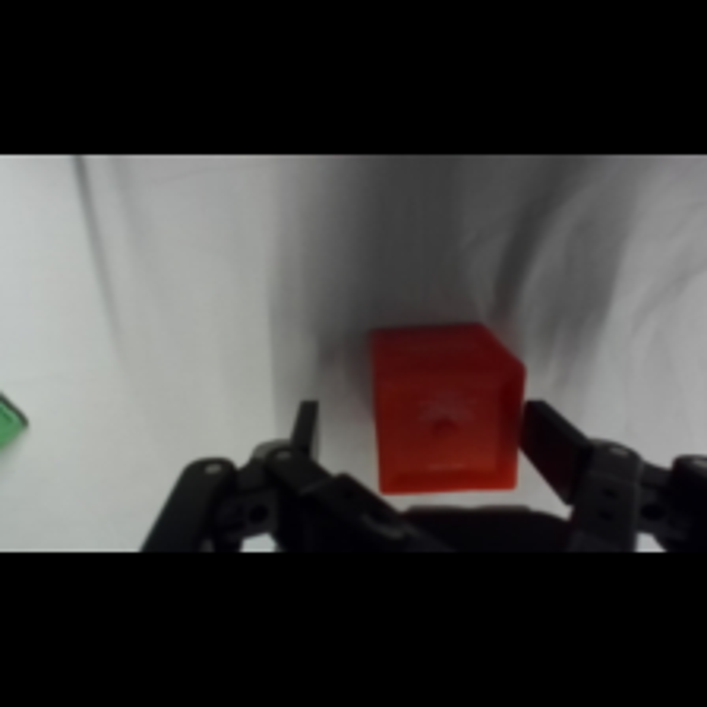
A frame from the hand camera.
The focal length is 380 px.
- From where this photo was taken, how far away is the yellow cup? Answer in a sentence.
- I don't see the yellow cup anywhere in the frame.
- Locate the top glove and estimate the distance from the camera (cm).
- I'd need a view that shows the top glove, and this one doesn't.
- From this vantage point, how far off is the spot at column 626, row 178? Answer in a sentence.
- It's 15.9 cm away.
- Where in the image can you see a red cube?
- column 446, row 408
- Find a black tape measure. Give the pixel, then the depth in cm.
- I'd need a view that shows the black tape measure, and this one doesn't.
